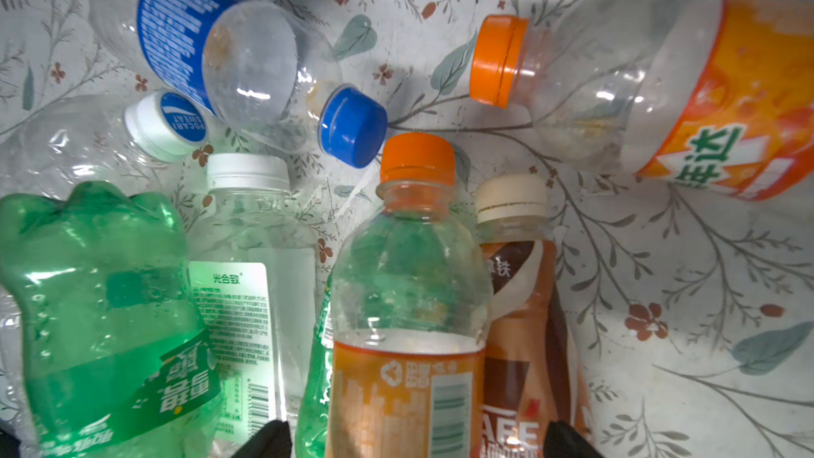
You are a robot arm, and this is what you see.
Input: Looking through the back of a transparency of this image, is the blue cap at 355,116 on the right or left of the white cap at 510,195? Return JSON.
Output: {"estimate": "right"}
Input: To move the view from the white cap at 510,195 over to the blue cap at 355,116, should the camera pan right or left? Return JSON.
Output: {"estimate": "left"}
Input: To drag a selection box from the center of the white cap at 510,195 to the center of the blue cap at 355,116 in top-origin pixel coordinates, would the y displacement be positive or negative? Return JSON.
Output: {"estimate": "negative"}
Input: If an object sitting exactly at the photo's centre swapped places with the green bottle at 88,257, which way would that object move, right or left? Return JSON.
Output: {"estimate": "left"}
